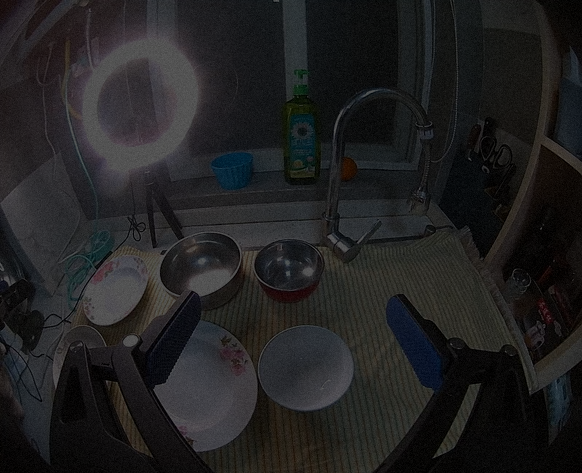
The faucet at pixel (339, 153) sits 33.7 cm from the camera.
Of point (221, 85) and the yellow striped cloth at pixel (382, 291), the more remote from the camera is point (221, 85).
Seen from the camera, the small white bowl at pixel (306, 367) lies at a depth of 25.4 cm.
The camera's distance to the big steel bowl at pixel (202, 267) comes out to 37.0 cm.
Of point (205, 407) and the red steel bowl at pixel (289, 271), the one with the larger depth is the red steel bowl at pixel (289, 271).
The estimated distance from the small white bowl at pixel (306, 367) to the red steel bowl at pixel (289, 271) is 17.0 cm.
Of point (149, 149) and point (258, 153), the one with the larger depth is point (258, 153).
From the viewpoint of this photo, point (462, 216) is 45.7 cm away.
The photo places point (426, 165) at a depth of 35.6 cm.
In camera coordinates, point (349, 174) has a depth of 54.8 cm.
